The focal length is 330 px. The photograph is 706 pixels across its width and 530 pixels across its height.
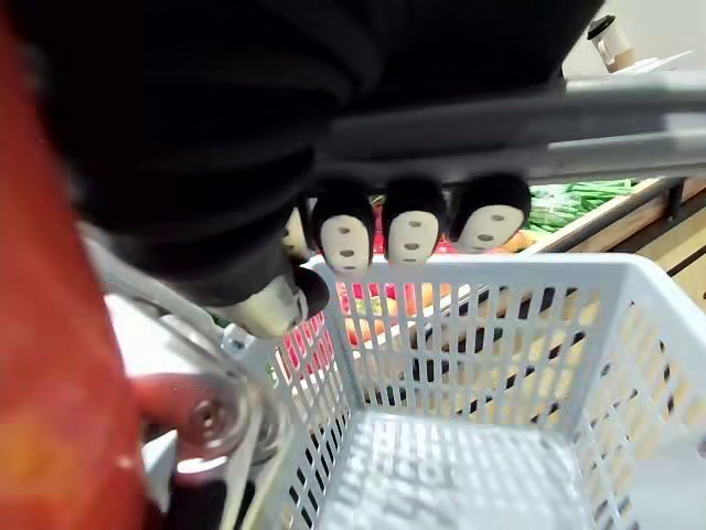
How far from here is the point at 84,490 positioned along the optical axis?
62 mm

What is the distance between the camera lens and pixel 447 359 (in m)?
0.30

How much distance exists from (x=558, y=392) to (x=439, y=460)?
127 mm

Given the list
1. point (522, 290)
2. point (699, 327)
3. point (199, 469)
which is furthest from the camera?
point (522, 290)

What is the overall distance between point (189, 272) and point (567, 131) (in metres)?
0.08

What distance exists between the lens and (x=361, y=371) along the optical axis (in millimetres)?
334

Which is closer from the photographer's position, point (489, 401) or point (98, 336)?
point (98, 336)

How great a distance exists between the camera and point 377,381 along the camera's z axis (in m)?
0.34

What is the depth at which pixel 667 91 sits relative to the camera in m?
0.07

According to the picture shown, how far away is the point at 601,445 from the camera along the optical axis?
25.2 cm

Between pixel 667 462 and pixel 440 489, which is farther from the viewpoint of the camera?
pixel 440 489

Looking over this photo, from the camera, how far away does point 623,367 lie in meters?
0.23

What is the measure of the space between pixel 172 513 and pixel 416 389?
0.965ft

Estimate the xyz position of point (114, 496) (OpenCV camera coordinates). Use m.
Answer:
(-0.047, 0.045, 0.068)

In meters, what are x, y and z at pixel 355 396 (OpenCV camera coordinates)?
(0.012, 0.122, 0.343)

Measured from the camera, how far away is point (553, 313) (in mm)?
254

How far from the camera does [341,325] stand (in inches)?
12.52

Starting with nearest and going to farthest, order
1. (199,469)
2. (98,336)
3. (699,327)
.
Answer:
(98,336), (199,469), (699,327)

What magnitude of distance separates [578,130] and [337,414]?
1.024 ft

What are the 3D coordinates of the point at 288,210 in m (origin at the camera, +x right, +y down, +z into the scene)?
(-0.011, -0.014, 0.067)

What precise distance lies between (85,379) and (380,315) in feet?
0.84

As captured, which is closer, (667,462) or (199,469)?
(199,469)

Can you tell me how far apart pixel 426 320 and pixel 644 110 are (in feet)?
0.76
